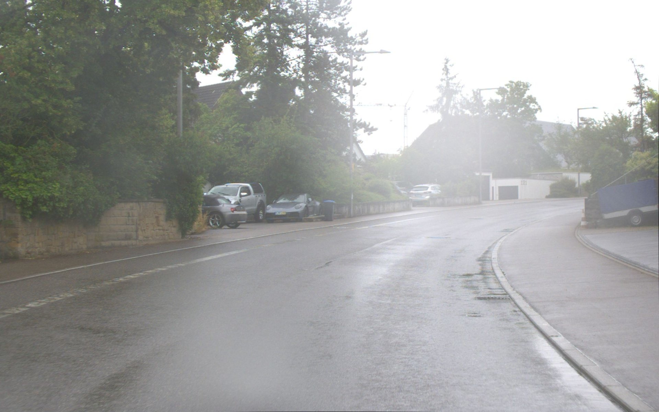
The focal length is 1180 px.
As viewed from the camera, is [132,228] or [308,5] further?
[308,5]

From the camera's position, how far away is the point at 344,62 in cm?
6203

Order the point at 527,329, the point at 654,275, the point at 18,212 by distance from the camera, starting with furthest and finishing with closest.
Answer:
the point at 18,212 → the point at 654,275 → the point at 527,329

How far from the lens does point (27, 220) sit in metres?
23.2

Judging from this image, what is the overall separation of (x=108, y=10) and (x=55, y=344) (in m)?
17.1

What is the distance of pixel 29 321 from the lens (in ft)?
43.5

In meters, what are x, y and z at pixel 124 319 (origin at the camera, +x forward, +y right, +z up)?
(13.40, -2.32, -1.33)

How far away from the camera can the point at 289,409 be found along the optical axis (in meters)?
8.15

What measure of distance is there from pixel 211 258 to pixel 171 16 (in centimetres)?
521

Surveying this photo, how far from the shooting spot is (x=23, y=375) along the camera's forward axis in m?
9.38

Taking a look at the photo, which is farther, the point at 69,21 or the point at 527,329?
the point at 69,21

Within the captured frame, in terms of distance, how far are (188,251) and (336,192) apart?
96.8 feet

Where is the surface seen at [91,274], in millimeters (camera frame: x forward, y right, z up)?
(19760, -3959, -1212)

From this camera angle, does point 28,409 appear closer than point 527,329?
Yes

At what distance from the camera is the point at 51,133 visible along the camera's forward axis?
25095 millimetres

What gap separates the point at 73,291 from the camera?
55.2 feet

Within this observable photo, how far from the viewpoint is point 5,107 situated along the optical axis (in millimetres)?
23831

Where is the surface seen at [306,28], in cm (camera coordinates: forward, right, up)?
(6241, -112, 913)

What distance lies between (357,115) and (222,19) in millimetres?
53212

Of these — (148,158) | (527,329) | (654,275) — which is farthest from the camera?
(148,158)

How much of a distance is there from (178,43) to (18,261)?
9848mm

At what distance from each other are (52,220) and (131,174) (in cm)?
357

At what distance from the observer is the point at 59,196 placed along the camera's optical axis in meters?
23.6
